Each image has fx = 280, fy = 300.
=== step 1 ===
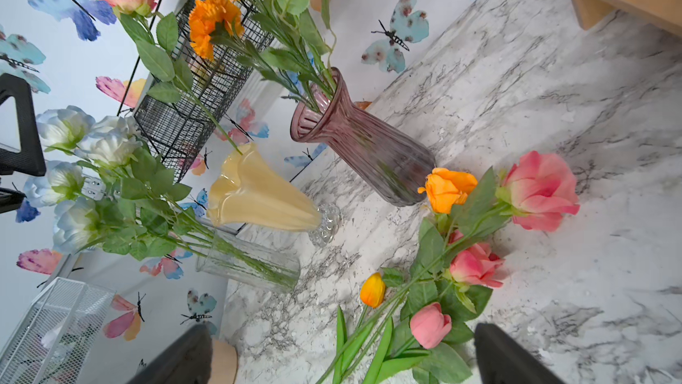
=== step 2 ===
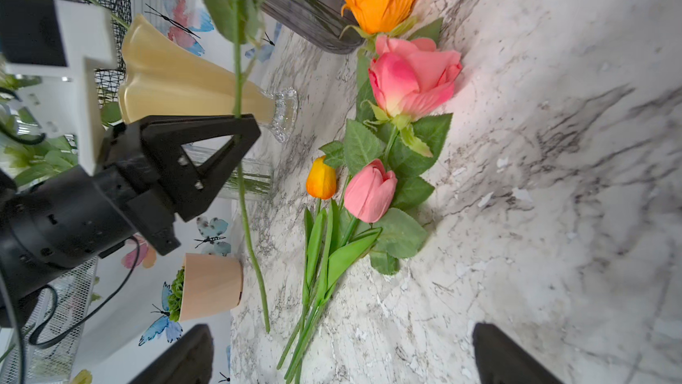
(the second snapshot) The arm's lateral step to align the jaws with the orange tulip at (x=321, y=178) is 0.7 inches to the left.
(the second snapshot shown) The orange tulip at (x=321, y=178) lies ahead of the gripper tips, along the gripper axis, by 8.3 inches.
